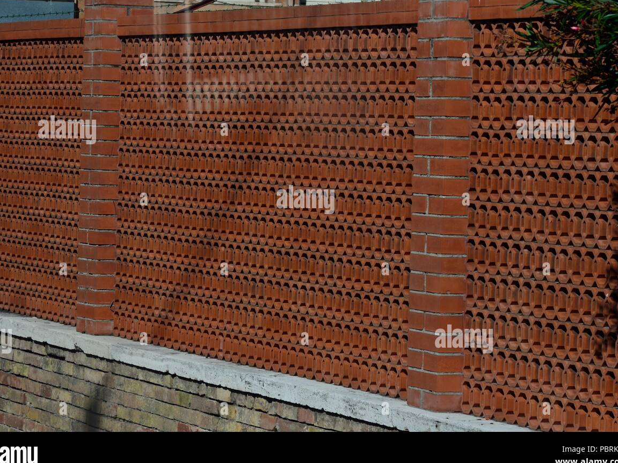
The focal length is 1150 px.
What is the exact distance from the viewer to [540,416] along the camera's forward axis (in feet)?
21.3

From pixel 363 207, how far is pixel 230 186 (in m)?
1.40

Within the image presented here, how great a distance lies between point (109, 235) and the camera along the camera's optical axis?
9.68 m

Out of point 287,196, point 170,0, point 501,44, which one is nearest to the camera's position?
point 501,44

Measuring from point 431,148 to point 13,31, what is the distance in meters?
5.48

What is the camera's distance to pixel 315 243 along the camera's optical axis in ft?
26.0

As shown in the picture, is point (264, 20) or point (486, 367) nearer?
point (486, 367)

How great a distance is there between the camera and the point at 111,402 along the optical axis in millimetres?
9355

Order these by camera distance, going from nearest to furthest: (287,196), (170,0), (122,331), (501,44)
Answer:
1. (501,44)
2. (287,196)
3. (122,331)
4. (170,0)

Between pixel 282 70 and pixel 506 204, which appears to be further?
pixel 282 70

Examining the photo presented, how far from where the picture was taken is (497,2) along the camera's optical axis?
6.70m

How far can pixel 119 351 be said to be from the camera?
924 centimetres

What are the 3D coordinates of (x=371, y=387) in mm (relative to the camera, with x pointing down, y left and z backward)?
(1011, -407, -7476)

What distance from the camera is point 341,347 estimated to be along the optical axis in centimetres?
772

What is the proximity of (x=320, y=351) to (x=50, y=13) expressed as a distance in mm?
12166

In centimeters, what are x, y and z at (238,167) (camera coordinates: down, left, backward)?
(-47, 52, -853)

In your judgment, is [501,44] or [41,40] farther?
[41,40]

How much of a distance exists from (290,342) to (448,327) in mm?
1532

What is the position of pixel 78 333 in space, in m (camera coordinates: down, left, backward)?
(0.87, 1.96, -9.81)

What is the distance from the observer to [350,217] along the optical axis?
7.68m

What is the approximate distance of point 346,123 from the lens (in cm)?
771

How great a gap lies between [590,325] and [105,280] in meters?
4.71
